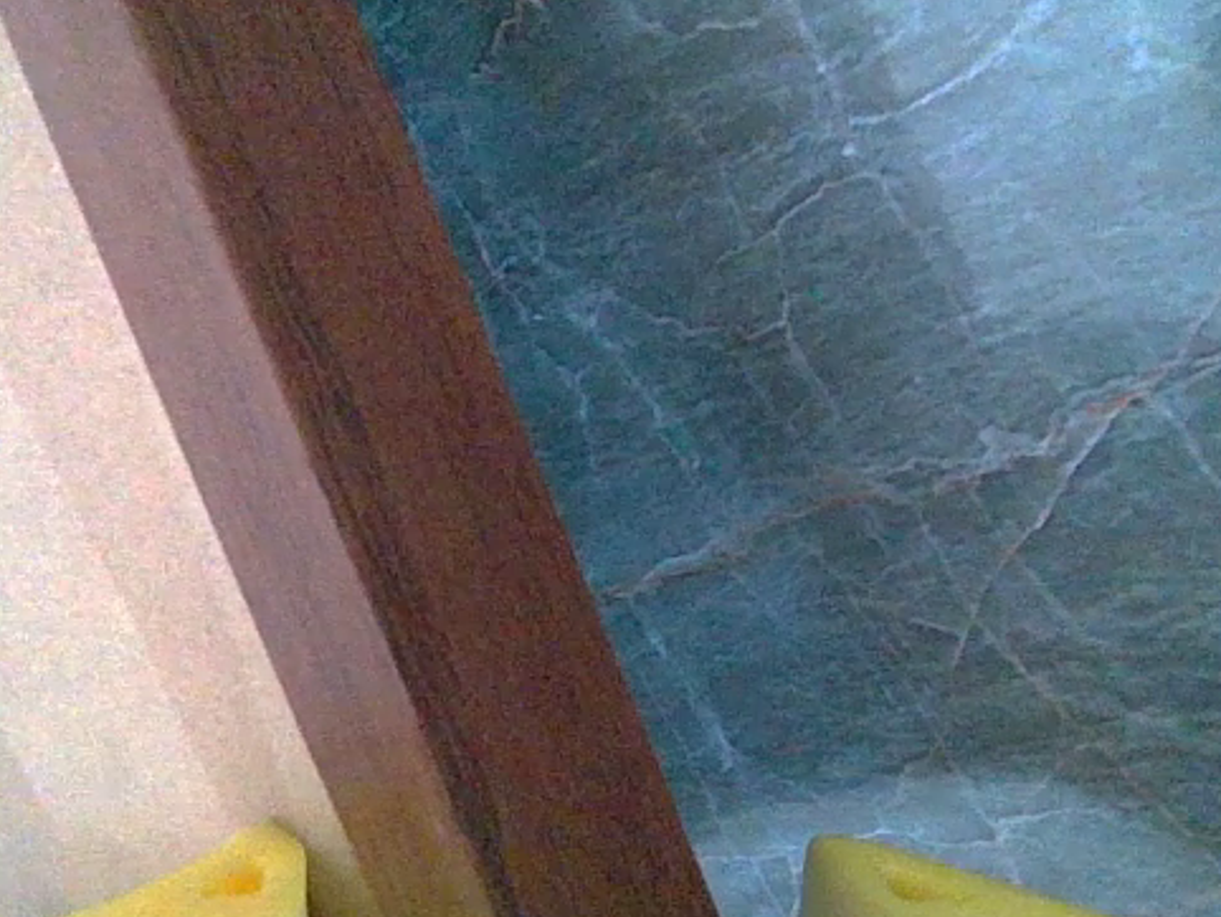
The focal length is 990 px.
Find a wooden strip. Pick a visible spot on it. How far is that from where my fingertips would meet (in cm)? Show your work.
Where the fingertips would meet: at (594, 883), depth ≈ 9.3 cm
Wooden strip: at (229, 132), depth ≈ 6.7 cm
Ahead = object depth - fingertip depth = 6.7 - 9.3 = -2.6 cm
Right of the fingertips ≈ -2.5 cm
Down from the fingertips ≈ -6.1 cm
Total distance = √(ahead² + right² + down²) = √((-2.6)² + (-2.5)² + (-6.1)²) = 7.1 cm
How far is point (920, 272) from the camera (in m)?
0.091
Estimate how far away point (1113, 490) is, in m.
0.087
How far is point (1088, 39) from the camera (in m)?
0.078
